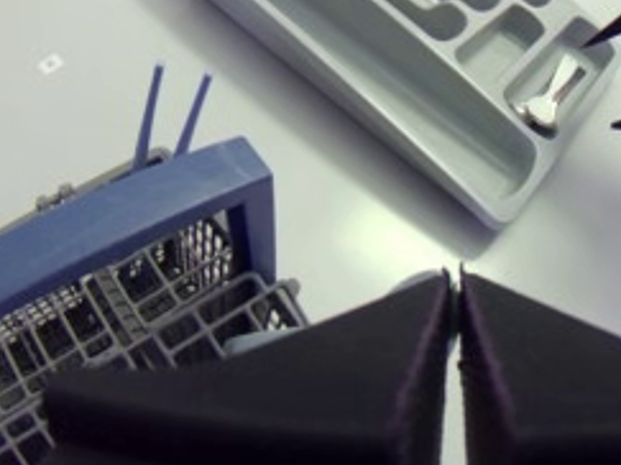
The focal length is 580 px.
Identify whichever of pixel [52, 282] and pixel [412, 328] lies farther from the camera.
Pixel [52, 282]
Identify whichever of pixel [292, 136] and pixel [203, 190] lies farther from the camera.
Pixel [292, 136]
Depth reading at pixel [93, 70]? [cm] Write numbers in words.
Forty-two centimetres
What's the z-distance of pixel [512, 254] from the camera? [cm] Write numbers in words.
Forty-one centimetres
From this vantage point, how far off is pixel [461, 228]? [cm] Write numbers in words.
Forty-one centimetres
